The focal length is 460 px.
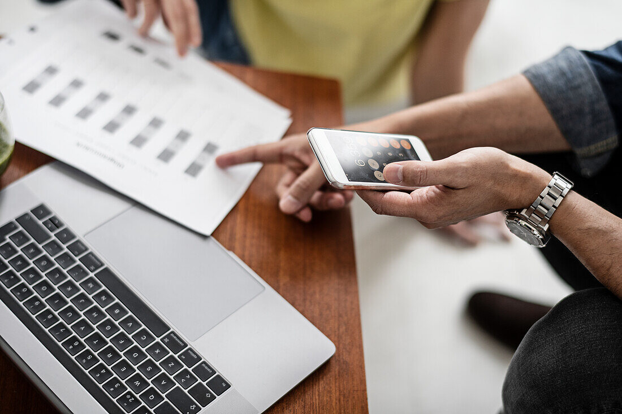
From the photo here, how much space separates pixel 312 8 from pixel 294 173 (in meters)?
0.38

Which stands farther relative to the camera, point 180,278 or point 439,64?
point 439,64

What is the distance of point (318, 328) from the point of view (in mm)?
463

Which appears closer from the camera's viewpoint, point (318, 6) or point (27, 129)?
point (27, 129)

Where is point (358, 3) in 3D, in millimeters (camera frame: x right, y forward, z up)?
(81, 790, 348)

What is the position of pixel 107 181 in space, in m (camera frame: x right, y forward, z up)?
(-0.22, 0.50, 0.03)

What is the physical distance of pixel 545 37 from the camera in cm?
160

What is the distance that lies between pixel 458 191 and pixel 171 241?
0.29 metres

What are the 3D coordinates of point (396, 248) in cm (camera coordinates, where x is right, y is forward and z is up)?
(21, 113, -10)

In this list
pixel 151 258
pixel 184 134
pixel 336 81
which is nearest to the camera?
pixel 151 258

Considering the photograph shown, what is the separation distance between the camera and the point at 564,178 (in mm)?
451

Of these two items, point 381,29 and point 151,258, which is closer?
point 151,258

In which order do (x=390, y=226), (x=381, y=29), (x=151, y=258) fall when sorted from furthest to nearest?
1. (x=390, y=226)
2. (x=381, y=29)
3. (x=151, y=258)

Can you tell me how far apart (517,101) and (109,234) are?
50 centimetres

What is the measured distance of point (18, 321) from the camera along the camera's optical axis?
39cm

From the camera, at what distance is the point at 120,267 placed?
45cm

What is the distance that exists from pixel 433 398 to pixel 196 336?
0.68m

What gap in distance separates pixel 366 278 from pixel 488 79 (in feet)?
2.66

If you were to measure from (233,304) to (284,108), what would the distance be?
309 millimetres

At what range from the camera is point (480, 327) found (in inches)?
40.2

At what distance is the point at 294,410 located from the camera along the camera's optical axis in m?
0.41

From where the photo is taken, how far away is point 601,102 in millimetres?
560

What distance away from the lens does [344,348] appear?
0.46 metres
